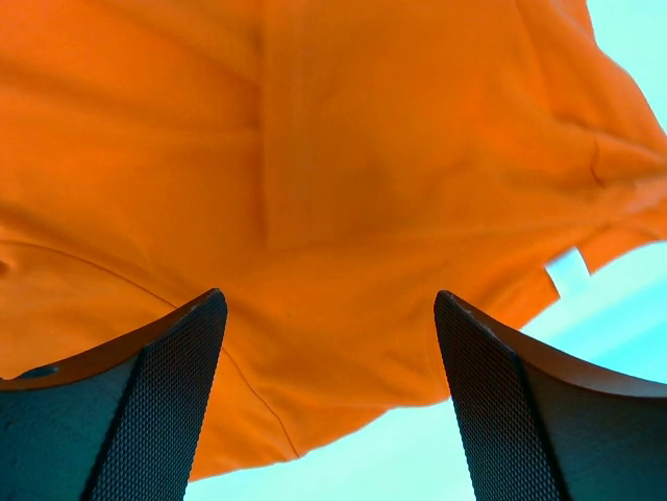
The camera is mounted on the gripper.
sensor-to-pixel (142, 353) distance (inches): 3.5
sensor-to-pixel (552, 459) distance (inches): 2.7
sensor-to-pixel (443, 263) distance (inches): 9.3
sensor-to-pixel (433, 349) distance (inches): 9.8
